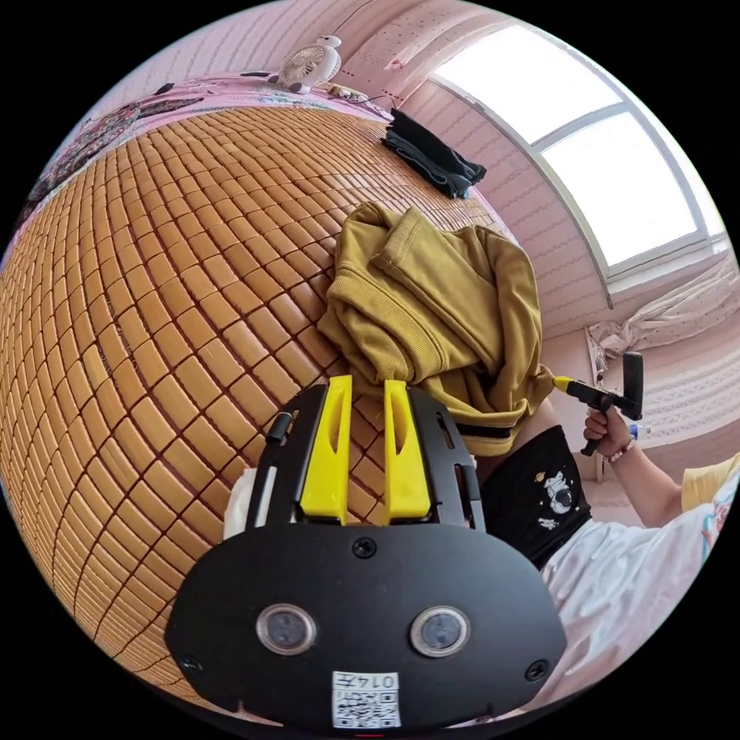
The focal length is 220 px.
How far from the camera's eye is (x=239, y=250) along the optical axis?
147 mm

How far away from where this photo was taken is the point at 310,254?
17.9 centimetres

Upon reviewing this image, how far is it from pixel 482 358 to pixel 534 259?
53.42 inches

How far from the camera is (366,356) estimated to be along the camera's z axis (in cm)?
16.2

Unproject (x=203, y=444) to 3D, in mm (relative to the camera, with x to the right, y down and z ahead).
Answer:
(-106, 42, 108)

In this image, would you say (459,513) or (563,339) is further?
(563,339)

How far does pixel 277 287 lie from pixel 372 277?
0.078 metres

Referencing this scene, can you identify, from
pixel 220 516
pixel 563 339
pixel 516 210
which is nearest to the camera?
pixel 220 516

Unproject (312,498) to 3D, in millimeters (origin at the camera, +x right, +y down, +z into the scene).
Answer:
(-19, 39, 62)

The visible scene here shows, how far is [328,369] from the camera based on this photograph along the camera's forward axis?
0.166 metres

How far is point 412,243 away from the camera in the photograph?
17.7cm

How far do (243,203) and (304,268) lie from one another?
0.108 m

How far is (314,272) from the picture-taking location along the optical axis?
177 millimetres

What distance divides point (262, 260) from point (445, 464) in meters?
0.196

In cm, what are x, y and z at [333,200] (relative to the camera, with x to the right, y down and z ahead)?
(-4.7, -21.4, 20.9)

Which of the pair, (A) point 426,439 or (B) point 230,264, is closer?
(A) point 426,439

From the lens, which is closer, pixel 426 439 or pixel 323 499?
pixel 323 499

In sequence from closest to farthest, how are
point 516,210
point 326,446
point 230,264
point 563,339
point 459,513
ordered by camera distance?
point 459,513 < point 326,446 < point 230,264 < point 516,210 < point 563,339

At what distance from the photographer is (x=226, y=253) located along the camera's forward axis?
141 mm

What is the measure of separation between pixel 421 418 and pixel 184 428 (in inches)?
5.53

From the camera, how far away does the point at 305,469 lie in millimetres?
70

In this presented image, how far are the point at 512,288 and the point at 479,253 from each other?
2.59 inches

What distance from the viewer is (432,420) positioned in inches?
3.62
